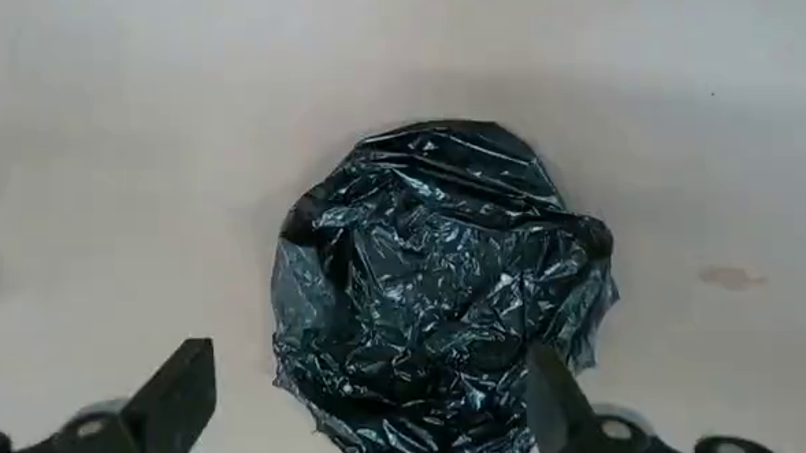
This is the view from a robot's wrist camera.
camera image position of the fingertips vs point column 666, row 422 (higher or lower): Higher
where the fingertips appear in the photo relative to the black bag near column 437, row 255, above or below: Below
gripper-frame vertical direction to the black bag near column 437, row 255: Down
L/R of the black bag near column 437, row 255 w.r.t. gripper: Right
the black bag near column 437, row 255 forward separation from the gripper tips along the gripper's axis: 14.7 in
